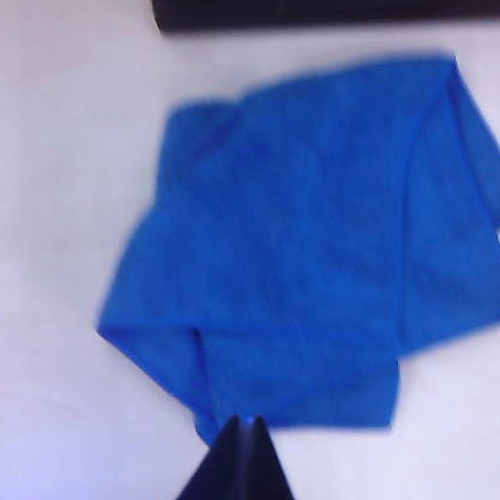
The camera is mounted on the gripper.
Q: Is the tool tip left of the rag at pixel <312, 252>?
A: Yep.
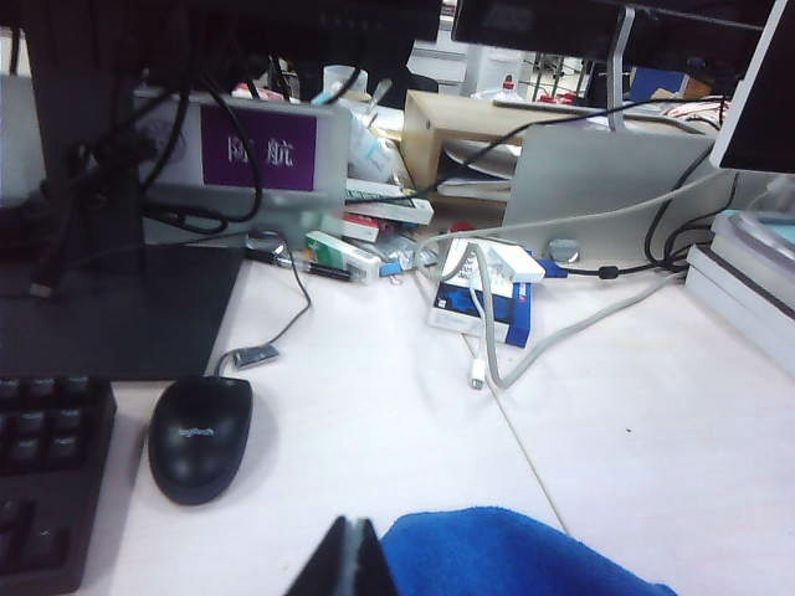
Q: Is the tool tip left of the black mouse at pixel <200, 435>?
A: Nope.
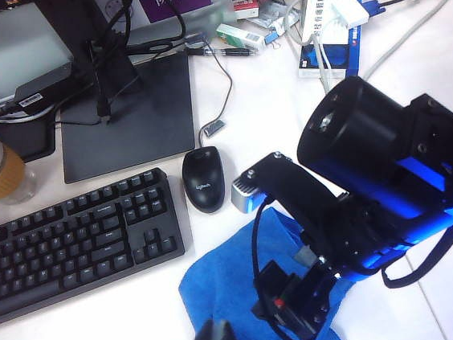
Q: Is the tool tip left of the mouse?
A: Nope.
